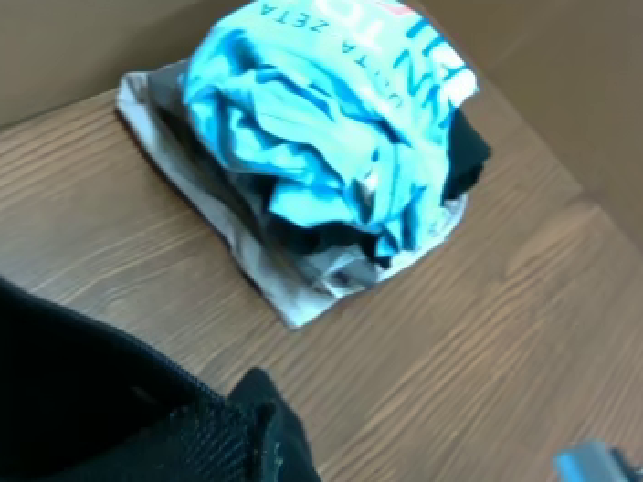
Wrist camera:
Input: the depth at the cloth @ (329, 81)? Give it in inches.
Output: Maybe 17.8in.
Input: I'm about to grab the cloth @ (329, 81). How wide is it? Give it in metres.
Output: Around 0.227m across.
